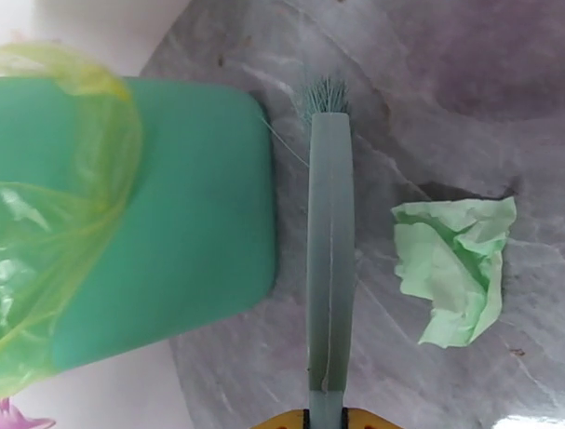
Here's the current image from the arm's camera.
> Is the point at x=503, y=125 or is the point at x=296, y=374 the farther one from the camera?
point at x=296, y=374
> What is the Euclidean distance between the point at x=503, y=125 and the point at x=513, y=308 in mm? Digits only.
84
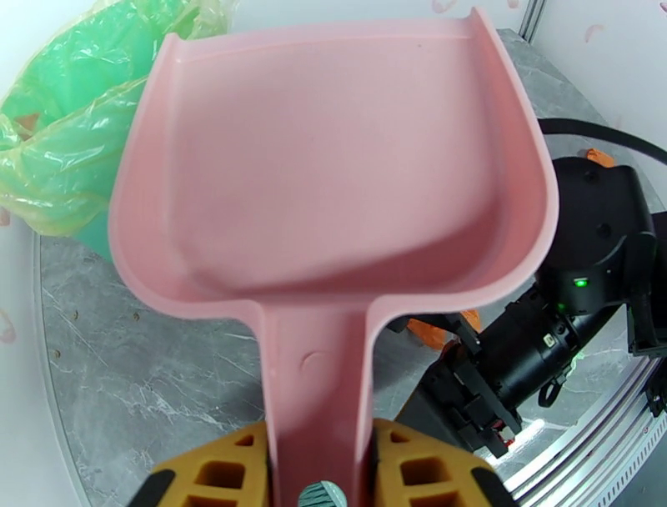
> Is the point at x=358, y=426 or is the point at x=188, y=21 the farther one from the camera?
point at x=188, y=21
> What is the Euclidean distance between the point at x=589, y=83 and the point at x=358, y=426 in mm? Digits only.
909
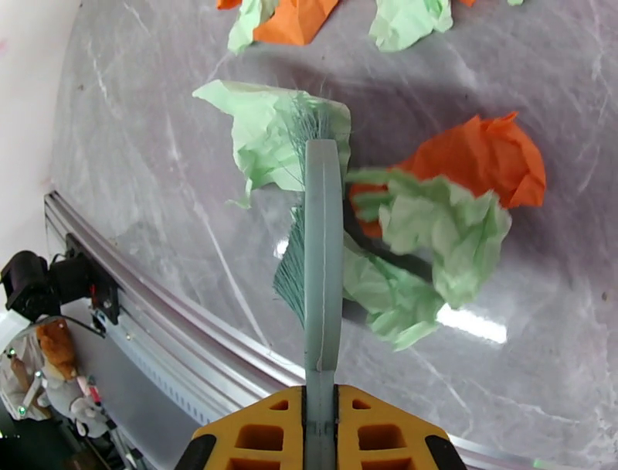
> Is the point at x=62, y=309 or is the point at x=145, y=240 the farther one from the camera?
point at x=62, y=309
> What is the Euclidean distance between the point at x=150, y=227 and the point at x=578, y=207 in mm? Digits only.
328
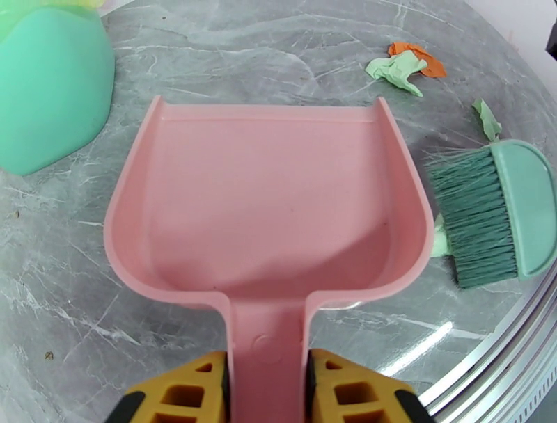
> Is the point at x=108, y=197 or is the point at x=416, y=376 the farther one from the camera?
point at x=108, y=197
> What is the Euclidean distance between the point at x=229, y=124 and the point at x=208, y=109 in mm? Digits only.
19
